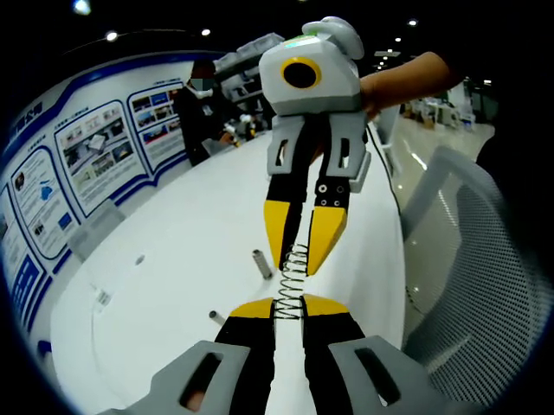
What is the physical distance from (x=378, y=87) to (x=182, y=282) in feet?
1.458

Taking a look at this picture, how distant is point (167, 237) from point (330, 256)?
17.76 inches

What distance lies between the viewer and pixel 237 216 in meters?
0.456

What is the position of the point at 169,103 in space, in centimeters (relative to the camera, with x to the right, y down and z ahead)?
(-156.1, -149.1, 183.4)

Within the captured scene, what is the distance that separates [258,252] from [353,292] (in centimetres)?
14.5

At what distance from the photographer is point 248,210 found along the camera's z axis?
1.539 ft

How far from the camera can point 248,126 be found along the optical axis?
138.6cm

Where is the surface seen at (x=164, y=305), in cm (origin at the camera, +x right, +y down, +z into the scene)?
(-22.0, 17.6, 25.7)

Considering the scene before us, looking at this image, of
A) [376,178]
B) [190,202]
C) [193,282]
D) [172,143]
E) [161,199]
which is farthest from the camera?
[172,143]

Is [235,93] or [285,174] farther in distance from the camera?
[235,93]

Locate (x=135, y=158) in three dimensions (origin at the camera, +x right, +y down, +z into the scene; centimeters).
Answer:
(-174.1, -62.7, 158.1)

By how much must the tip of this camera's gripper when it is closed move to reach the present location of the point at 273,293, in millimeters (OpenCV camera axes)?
(-17, 62, 135)

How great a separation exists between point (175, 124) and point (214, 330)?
265.4 centimetres

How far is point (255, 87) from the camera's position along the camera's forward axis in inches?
78.26

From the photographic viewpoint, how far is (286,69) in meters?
0.096

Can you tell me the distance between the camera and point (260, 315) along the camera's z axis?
0.081m

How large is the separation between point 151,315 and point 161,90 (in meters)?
2.705

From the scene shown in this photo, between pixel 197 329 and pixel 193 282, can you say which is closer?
pixel 197 329

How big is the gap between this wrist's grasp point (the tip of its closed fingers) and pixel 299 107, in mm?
145

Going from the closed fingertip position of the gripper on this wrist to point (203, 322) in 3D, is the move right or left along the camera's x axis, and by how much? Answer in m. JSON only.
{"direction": "left", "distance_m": 0.124}

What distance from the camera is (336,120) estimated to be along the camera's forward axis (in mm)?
129

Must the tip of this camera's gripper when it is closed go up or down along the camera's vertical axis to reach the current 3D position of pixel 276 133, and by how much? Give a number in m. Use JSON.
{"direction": "up", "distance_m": 0.126}

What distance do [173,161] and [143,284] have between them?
7.506ft

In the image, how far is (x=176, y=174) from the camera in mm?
2162

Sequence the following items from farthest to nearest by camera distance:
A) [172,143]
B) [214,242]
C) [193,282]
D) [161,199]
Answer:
[172,143] → [161,199] → [214,242] → [193,282]

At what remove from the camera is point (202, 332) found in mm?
209

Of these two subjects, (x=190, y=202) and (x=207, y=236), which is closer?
(x=207, y=236)
